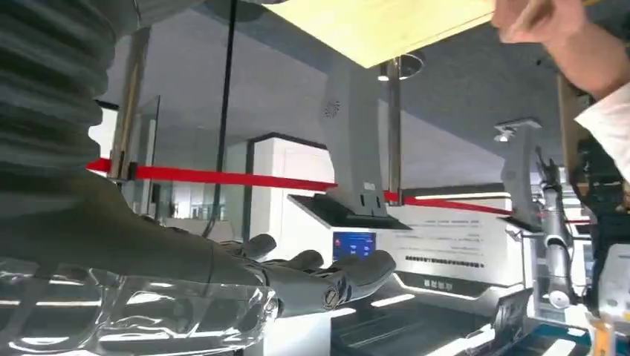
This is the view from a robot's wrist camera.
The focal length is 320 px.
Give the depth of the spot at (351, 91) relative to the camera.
1.34 m
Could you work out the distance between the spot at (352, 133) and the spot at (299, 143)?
2.39 m
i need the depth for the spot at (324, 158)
3.91 m
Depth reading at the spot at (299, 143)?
3.66 m
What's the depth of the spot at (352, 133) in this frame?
1.31 m
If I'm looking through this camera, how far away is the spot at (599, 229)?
1.47 m
